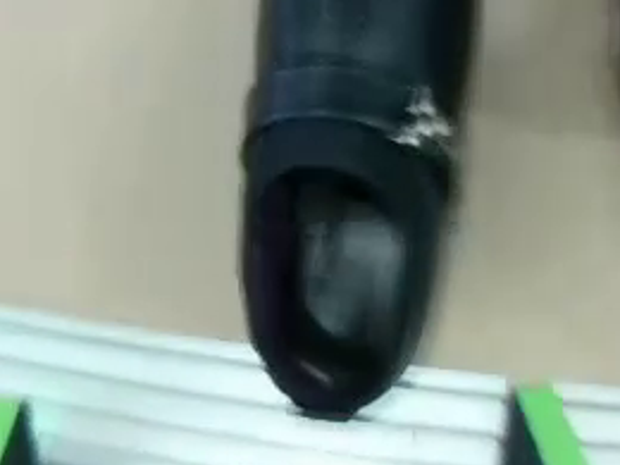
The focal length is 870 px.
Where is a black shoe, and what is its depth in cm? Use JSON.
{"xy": [366, 20], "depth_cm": 31.1}
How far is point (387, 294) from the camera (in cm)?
31.3
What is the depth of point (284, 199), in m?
0.302
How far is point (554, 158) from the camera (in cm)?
36.9
